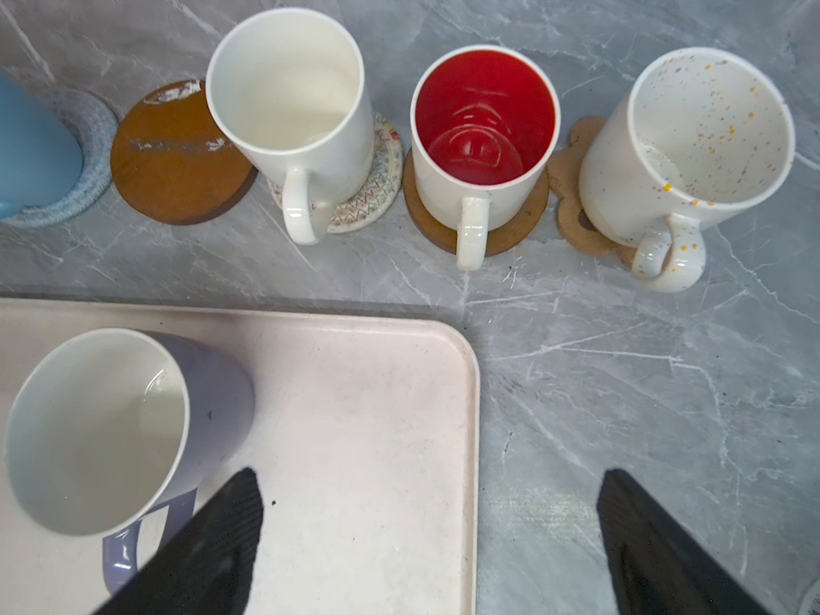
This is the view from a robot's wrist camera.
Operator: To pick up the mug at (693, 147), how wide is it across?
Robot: 3.2 in
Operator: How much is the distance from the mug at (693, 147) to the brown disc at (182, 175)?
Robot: 14.5 in
